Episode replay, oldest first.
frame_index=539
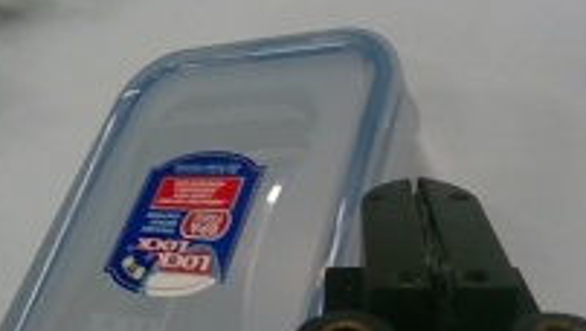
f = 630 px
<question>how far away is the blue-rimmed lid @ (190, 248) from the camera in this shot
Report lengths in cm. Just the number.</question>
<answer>14.8</answer>
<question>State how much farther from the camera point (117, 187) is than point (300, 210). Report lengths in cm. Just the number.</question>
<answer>3.4</answer>
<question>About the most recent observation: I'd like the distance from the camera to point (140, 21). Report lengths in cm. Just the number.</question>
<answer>33.0</answer>
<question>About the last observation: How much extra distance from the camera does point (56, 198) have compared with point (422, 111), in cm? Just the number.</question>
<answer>6.6</answer>
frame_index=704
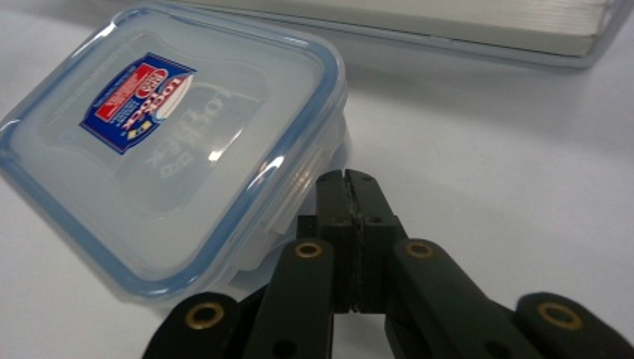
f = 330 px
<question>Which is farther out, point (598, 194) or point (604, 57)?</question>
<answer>point (604, 57)</answer>
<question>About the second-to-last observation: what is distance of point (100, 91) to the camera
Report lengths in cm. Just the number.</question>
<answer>30.9</answer>
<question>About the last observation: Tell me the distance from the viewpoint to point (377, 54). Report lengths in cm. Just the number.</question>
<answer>16.4</answer>
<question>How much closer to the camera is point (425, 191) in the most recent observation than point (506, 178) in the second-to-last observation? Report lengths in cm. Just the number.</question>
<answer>5.5</answer>
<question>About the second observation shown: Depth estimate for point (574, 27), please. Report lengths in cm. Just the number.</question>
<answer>12.6</answer>
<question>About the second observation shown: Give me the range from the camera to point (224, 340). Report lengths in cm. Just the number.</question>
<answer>4.9</answer>
